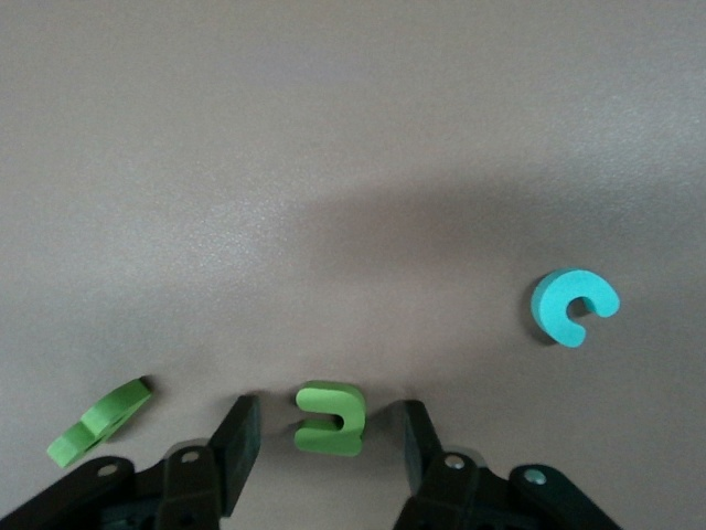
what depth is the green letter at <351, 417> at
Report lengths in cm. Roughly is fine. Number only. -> 15
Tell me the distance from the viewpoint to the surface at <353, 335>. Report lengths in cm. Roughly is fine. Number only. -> 15
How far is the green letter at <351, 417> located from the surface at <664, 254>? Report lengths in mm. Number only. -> 118
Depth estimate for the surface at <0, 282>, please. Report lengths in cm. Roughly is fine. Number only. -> 16
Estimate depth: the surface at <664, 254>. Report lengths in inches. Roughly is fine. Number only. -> 6
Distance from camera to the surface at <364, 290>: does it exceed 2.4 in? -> Yes
